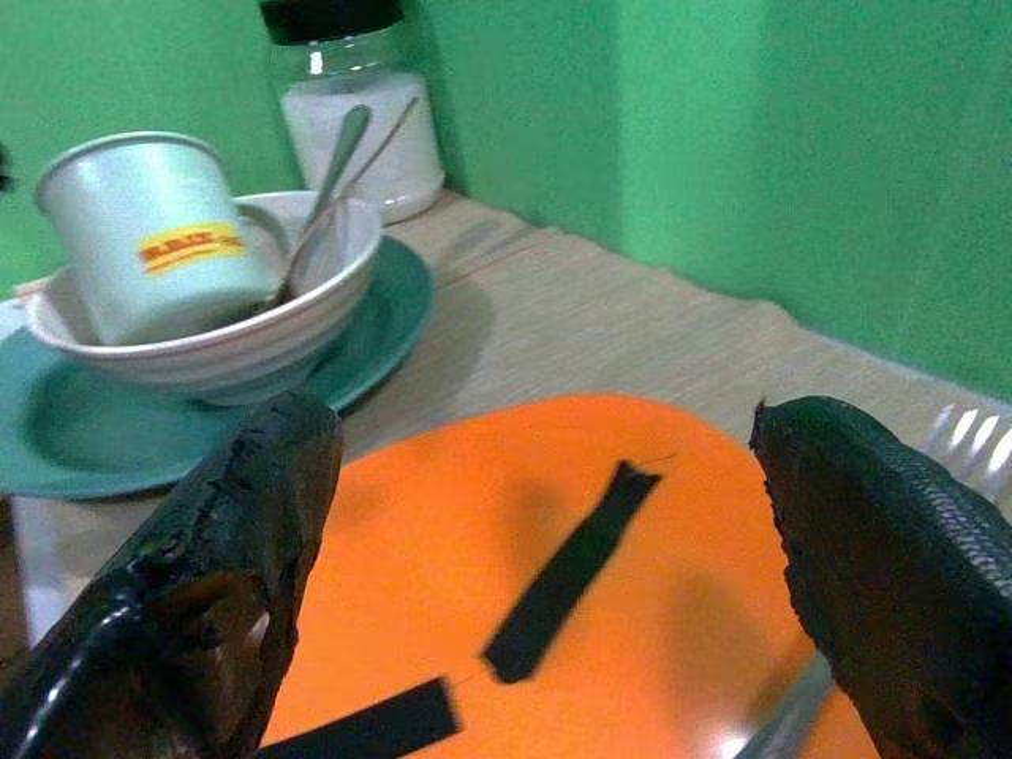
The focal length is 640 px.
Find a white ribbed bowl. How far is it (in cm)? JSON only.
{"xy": [258, 356], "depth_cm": 24.4}
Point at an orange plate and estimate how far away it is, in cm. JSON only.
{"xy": [680, 647], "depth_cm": 18.4}
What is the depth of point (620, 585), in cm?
20.3
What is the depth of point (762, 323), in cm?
30.8
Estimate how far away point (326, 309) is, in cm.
24.9
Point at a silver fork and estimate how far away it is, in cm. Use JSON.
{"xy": [968, 441], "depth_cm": 23.7}
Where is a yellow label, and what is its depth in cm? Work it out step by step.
Pixel: (206, 241)
Edge pixels: (140, 257), (237, 234)
Size in pixels = √((237 - 140)² + (257 - 234)²) = 100 px
Physical size ≈ 4.0 cm
Distance from the camera = focal length × physical size / size in pixels = 640 × 4.0 / 100 = 25.6 cm
